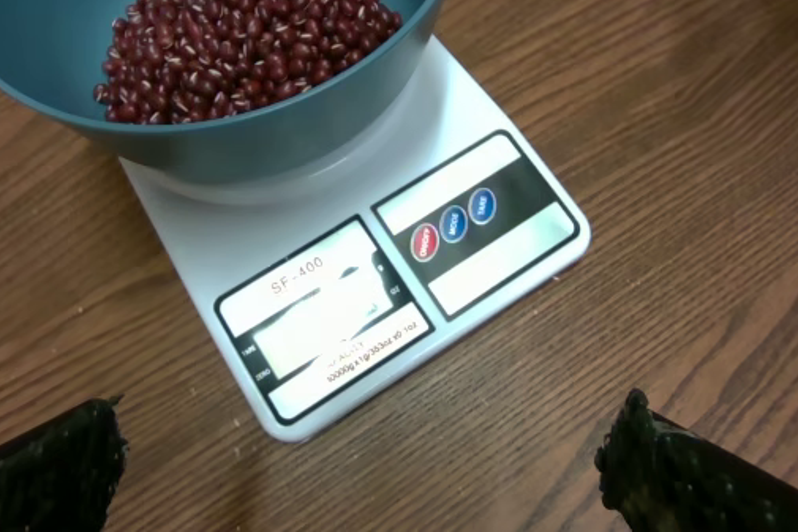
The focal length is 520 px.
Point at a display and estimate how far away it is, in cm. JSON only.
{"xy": [324, 316], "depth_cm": 19.8}
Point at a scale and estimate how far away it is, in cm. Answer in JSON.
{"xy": [348, 261], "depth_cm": 20.4}
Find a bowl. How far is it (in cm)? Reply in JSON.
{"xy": [32, 13], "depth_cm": 18.7}
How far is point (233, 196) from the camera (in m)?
0.198
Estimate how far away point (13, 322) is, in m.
0.223
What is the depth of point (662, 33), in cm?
26.1
